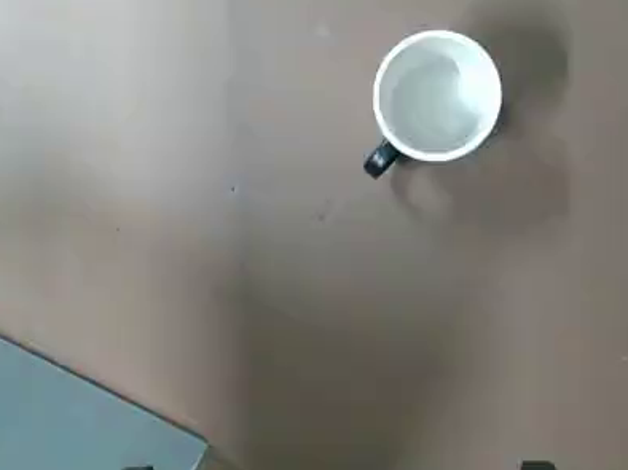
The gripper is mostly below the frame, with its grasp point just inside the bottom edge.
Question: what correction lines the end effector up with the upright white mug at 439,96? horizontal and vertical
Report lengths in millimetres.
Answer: 60 millimetres right and 146 millimetres up

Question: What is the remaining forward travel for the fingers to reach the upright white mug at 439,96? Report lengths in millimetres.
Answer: 401 millimetres

